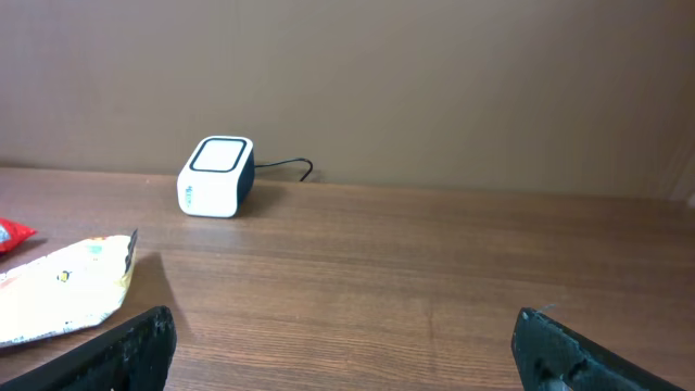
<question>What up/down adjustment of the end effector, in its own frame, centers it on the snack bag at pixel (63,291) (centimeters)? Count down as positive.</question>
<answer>13.5</answer>
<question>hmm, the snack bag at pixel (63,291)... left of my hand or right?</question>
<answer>left</answer>
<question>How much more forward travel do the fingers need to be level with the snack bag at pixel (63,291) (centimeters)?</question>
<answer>17.2</answer>
